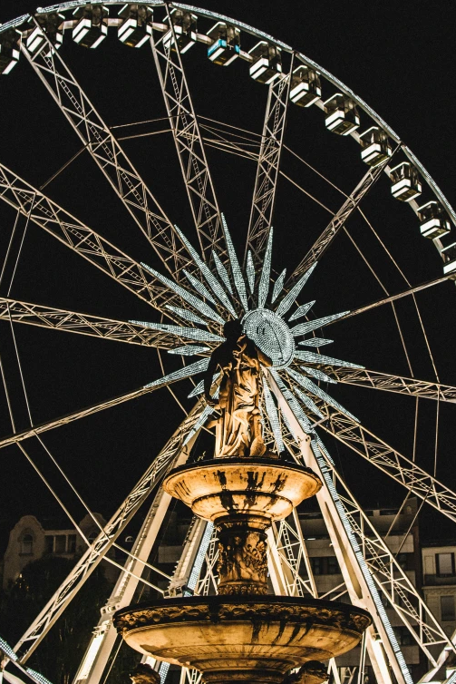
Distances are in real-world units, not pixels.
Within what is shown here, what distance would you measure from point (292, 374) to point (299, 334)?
982 mm

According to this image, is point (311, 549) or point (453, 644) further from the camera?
point (311, 549)

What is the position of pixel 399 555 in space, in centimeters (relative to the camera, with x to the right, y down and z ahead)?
(1051, 1310, 6908)

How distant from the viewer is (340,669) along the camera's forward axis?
65886mm

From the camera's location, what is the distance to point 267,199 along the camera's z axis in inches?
1139

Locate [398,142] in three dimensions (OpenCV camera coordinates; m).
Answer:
(4.57, -5.33, 30.19)

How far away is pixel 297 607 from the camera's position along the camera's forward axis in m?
15.8

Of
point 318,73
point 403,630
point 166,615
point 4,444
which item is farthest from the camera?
point 403,630

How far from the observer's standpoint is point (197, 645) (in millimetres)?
16320

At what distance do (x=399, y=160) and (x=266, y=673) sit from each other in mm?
17555

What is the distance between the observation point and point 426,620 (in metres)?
65.3

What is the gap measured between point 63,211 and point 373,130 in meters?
8.90

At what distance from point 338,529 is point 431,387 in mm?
4512

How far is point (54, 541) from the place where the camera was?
76184 millimetres

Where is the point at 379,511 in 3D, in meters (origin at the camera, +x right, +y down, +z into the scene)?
(9.68, 10.82, 72.02)

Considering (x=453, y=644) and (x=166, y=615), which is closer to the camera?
(x=166, y=615)

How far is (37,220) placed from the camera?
26.6 m

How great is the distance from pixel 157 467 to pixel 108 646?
4.27 metres

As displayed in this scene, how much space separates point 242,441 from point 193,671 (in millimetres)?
15274

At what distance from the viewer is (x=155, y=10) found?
2968 cm

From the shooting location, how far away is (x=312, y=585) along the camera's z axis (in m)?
26.6

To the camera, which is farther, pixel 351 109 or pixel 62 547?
pixel 62 547

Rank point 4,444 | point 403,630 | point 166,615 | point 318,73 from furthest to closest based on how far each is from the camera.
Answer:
point 403,630
point 318,73
point 4,444
point 166,615
